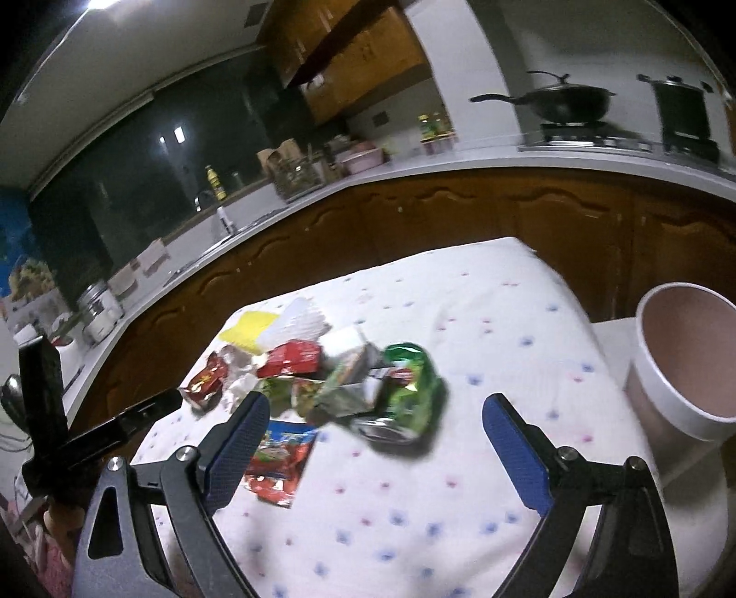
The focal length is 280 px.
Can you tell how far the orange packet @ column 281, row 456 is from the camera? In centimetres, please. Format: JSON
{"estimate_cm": 23.4}

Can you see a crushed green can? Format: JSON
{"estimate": true}

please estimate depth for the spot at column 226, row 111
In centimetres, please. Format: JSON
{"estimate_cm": 148.3}

